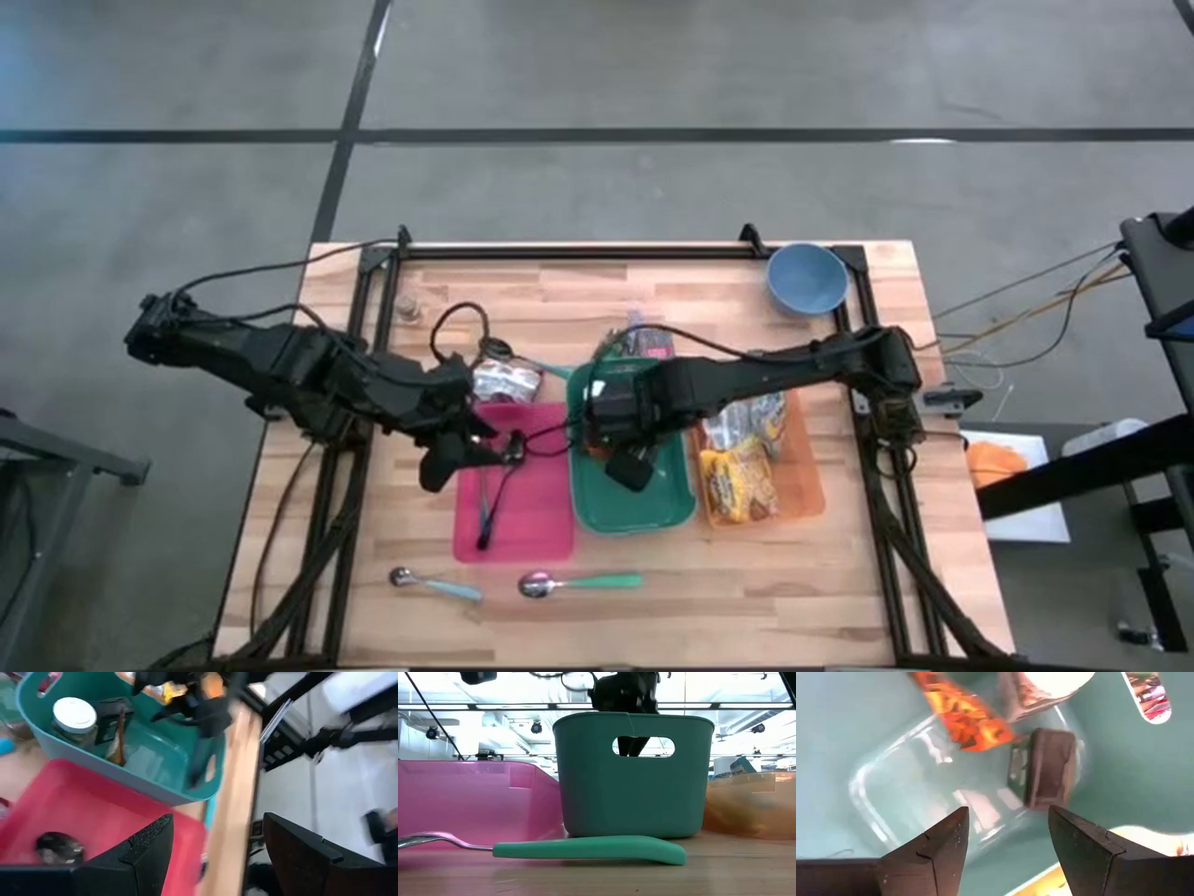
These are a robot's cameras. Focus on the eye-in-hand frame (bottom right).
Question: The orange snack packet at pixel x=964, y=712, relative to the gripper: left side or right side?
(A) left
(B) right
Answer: (A) left

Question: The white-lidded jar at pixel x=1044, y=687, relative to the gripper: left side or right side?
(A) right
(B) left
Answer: (A) right

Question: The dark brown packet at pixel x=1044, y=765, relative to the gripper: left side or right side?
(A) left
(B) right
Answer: (B) right

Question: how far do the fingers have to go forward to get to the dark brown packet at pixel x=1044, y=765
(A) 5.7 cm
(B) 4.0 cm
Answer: (B) 4.0 cm

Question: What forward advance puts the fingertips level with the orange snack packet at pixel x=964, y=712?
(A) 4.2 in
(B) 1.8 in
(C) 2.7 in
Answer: (B) 1.8 in

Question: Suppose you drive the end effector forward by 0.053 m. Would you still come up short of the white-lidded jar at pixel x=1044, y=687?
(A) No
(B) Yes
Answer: (A) No

